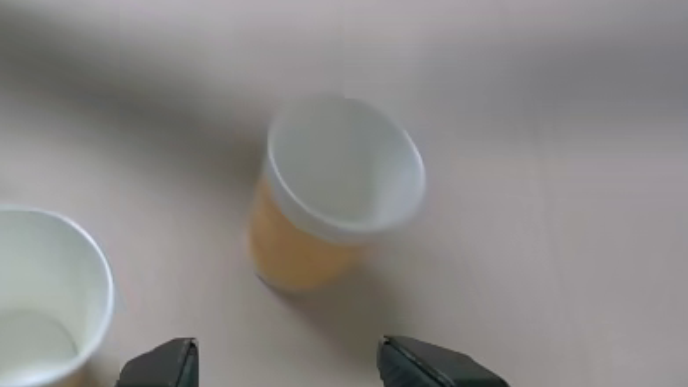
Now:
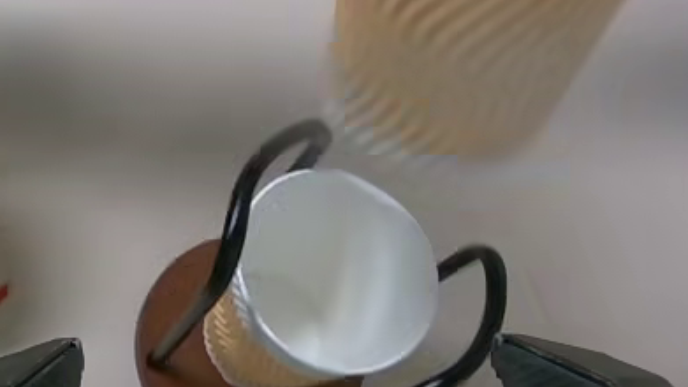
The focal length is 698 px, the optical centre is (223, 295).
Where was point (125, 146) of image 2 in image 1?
[256, 366]
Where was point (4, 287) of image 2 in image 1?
out of view
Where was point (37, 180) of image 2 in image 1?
hidden
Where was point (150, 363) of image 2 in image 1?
out of view
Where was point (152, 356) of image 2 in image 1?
out of view
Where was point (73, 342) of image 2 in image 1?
on the gripper
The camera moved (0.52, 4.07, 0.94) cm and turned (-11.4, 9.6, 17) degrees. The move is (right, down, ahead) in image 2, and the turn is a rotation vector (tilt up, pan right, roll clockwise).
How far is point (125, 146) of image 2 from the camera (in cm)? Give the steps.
Match in image 1: (256, 366)
Lens distortion: small
Without the rotation = (256, 366) rotated by (11.4, -9.6, -17) degrees = (139, 233)
Shift in y = 233 - 146 = 87 px
Pixels from centre = 233 - 295 = -62 px
Depth = (focal length × move down - pixels from centre × move ahead) / shift = (698 × 4.07 - (-62) × 0.94) / 87 = (2840.86 - (-58.28)) / 87 = 2899.14 / 87 = 33.3 cm
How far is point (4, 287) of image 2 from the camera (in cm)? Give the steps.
Match in image 1: out of view, so can't triangulate
Estimated depth ≈ 29.7 cm
